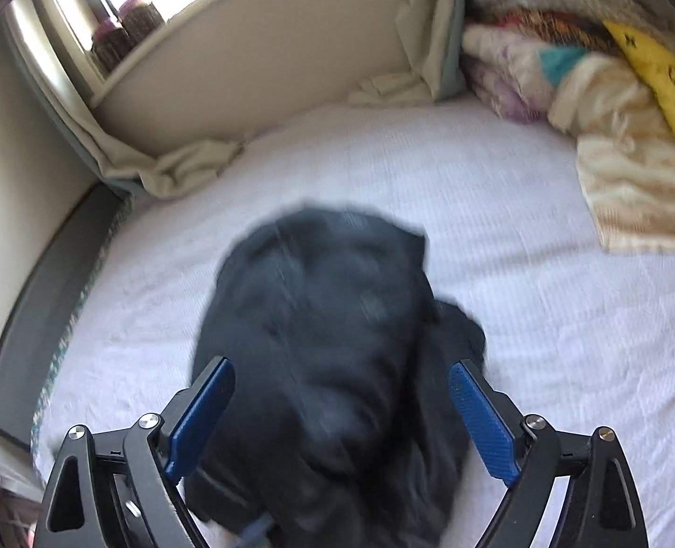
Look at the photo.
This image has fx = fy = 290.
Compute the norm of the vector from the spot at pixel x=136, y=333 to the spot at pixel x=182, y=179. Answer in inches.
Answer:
~22.4 inches.
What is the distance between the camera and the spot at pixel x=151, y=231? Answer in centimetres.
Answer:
~75.0 centimetres.
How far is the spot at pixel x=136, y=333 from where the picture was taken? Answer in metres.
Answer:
~0.468 metres.
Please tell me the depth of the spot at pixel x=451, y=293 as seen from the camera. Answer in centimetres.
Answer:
~28.6 centimetres.
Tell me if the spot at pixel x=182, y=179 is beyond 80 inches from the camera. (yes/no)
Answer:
No.
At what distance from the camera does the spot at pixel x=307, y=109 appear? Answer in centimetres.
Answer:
~83.0 centimetres.
